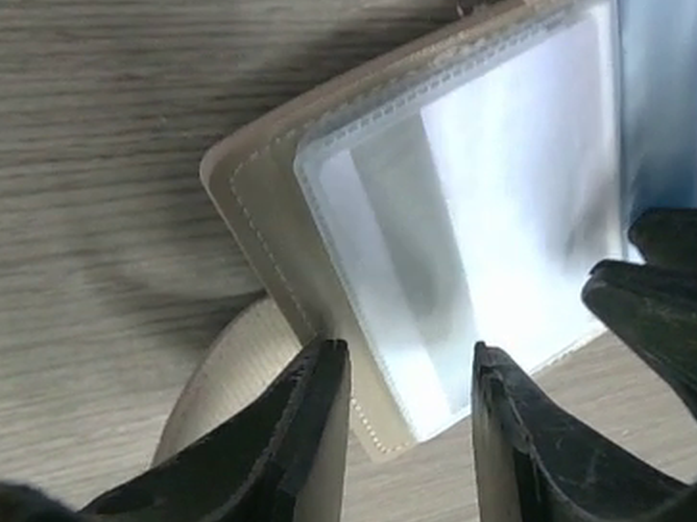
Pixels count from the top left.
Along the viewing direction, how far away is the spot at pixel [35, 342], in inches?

It's about 5.4 in away.

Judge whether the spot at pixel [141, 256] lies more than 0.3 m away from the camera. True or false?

False

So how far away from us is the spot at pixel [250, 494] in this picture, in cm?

Estimated at 7.5 cm.

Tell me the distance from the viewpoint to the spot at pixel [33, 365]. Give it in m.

0.141 m from the camera.

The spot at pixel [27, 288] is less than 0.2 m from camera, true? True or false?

True

